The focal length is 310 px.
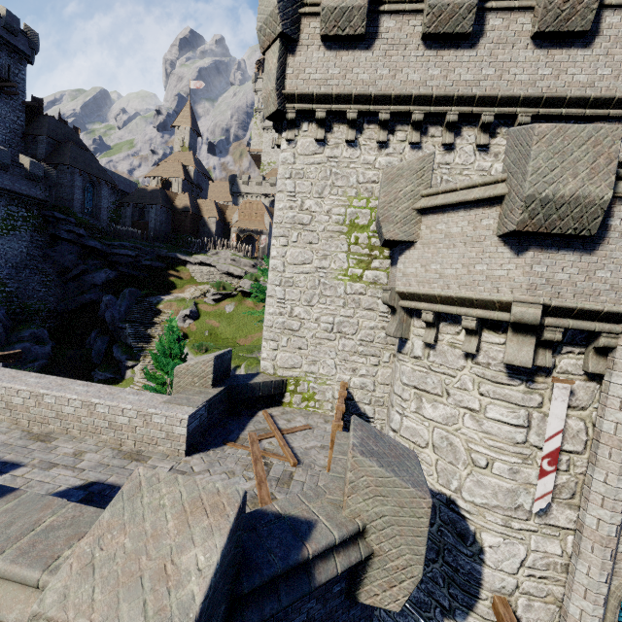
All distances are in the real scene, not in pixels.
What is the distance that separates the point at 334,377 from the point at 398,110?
873 centimetres

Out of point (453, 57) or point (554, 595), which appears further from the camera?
point (453, 57)

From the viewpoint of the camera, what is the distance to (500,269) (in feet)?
21.1

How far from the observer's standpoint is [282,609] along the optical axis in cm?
362

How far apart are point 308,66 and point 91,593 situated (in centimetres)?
1251

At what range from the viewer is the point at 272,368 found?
11008 millimetres

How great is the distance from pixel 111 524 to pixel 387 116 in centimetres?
1127

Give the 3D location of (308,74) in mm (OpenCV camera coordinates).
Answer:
(-77, -7479, 9828)

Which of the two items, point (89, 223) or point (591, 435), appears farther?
point (89, 223)

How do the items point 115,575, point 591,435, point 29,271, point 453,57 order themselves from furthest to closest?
1. point 29,271
2. point 453,57
3. point 591,435
4. point 115,575

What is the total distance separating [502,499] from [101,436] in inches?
373

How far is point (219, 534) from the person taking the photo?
3.03 metres

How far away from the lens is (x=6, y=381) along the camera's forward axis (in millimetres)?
8188

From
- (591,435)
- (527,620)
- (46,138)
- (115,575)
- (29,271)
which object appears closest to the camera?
(115,575)

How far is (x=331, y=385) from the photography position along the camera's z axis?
10719mm

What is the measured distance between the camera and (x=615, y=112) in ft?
28.5

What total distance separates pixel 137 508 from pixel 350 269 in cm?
852

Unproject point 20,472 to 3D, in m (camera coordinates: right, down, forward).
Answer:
(-5.86, 3.27, 6.29)

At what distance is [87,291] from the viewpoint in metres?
35.9

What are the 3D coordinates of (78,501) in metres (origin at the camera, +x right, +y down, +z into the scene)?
(-4.28, 3.50, 5.72)

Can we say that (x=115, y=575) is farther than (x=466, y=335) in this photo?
No

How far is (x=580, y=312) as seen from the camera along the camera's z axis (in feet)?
19.5

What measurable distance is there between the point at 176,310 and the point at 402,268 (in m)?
32.6
